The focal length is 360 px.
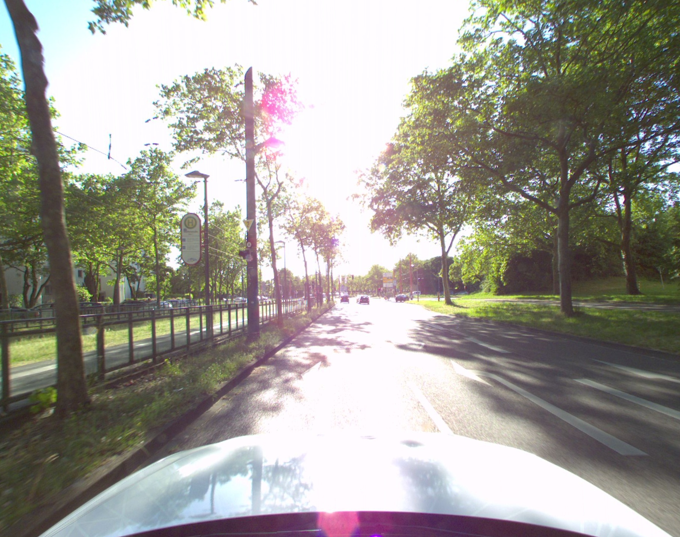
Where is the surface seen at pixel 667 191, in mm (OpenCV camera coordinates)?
(22958, -5261, 25540)

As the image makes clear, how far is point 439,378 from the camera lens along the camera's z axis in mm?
6483

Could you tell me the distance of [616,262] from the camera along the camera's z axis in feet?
130

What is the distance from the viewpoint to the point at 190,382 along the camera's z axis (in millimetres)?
5434

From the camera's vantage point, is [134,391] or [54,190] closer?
[54,190]

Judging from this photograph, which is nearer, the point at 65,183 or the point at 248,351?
the point at 65,183

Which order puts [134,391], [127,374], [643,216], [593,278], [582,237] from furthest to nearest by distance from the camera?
[593,278] > [643,216] > [582,237] > [127,374] > [134,391]

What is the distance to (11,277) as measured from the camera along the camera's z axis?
146 ft

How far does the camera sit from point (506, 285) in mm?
43916

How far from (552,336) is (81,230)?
31043mm

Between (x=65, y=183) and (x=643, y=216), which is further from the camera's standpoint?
(x=643, y=216)

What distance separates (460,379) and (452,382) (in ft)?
0.90

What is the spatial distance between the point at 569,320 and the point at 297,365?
11821 mm

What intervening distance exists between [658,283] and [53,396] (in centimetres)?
5114

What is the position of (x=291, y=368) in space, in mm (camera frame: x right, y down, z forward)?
(-1049, 2113, 7572)

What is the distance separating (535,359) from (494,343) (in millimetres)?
2719

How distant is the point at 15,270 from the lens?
1762 inches

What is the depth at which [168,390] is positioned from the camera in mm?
4909

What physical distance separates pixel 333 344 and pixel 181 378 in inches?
236

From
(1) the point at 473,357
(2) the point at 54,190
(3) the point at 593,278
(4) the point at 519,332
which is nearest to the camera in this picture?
(2) the point at 54,190

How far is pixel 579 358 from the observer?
26.7 feet

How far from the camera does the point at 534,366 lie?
24.1ft

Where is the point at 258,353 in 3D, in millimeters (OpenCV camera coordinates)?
(-1898, 1955, 8258)
